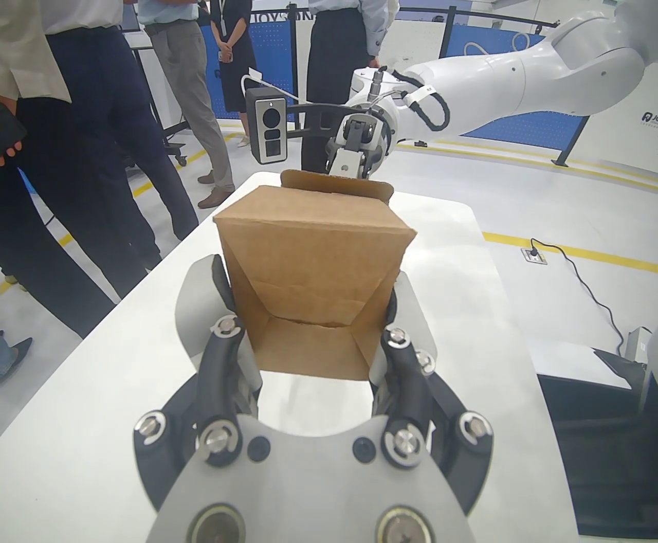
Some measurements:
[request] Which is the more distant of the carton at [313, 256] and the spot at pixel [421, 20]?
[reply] The spot at pixel [421, 20].
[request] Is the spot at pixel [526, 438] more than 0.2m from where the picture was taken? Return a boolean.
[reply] True
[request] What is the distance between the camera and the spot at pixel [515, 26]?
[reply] 1.93m.
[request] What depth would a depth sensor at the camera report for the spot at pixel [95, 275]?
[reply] 1.29m.
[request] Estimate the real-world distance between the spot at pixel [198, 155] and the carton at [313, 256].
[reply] 3.00m.
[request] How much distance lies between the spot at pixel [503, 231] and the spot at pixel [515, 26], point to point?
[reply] 2.04m.
